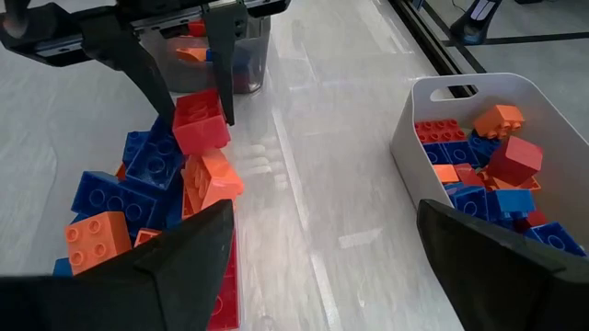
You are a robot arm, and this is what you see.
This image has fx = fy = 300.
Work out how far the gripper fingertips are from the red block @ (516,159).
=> About 251 millimeters.
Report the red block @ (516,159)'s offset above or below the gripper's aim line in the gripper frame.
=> Down 33 millimeters.
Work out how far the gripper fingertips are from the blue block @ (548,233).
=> About 250 millimeters.
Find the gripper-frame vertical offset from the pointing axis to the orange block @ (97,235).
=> Down 57 millimeters.
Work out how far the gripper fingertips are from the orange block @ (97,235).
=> About 171 millimeters.
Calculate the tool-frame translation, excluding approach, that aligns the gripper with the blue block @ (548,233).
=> Right 203 millimeters; down 86 millimeters.
